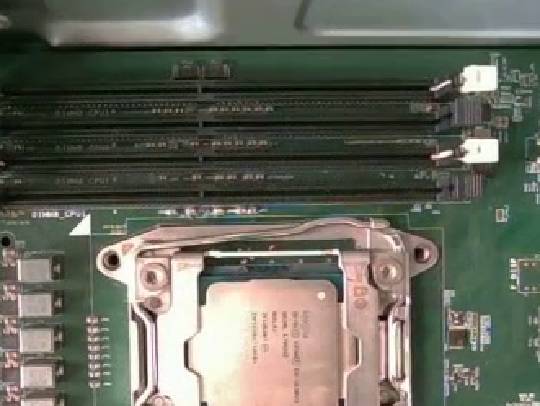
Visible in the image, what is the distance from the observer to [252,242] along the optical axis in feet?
0.638

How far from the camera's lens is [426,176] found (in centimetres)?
19.9

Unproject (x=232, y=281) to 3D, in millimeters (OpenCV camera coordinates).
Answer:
(-11, 23, 188)

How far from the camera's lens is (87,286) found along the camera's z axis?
0.191m

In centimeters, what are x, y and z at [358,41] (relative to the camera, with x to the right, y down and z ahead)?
(2.6, -4.9, 20.2)

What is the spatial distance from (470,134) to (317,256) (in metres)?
0.059

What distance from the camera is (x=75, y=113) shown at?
0.193 m

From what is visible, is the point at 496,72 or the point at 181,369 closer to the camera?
the point at 181,369

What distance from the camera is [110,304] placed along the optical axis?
7.53 inches

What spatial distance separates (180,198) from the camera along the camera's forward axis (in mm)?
193

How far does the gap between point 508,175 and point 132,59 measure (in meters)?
0.120

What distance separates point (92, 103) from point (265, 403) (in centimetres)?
10.2

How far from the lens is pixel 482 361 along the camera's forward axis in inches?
7.87

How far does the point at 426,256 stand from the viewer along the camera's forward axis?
201 mm

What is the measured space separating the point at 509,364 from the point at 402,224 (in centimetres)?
5.5

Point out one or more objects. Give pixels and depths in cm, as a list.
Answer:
- cpu cover (180, 343): 18.6 cm
